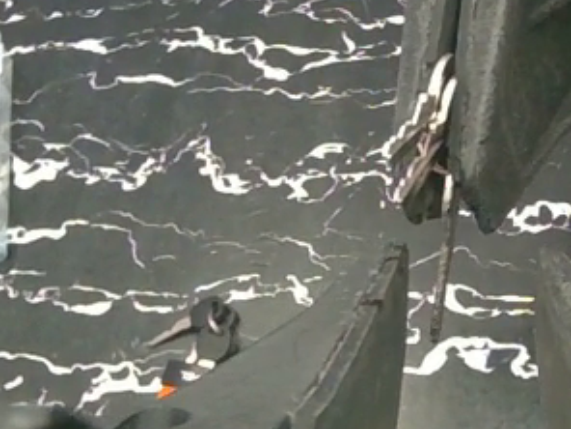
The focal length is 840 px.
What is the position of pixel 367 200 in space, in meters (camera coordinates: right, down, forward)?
(0.061, -0.011, 0.610)

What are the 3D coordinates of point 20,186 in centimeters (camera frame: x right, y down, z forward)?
(-19.0, -2.2, 67.5)

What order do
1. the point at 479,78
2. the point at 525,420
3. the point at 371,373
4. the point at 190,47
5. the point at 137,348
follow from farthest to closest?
the point at 190,47 > the point at 137,348 > the point at 525,420 > the point at 479,78 > the point at 371,373

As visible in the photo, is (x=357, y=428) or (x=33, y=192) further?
(x=33, y=192)

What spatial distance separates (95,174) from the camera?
2.191ft

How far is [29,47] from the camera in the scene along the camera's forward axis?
29.55 inches

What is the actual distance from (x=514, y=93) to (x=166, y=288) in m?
0.49

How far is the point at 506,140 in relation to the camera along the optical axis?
0.13 m

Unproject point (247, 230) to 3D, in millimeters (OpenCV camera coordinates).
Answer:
(-23, 11, 617)

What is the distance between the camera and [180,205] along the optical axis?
63.9 cm

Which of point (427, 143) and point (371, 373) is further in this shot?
point (427, 143)

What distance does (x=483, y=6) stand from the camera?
0.13m

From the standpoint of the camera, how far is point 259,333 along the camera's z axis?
575mm

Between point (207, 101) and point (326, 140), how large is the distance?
105mm

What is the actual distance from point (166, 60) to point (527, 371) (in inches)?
15.26

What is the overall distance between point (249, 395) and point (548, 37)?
0.305ft

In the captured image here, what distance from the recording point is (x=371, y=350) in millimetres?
102

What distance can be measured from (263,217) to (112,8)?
0.26 metres

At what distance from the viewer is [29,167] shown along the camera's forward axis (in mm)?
684

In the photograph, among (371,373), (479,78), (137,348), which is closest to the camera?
(371,373)

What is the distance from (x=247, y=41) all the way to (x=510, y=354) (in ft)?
1.12

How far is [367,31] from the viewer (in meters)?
0.69

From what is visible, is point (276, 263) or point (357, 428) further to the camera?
point (276, 263)
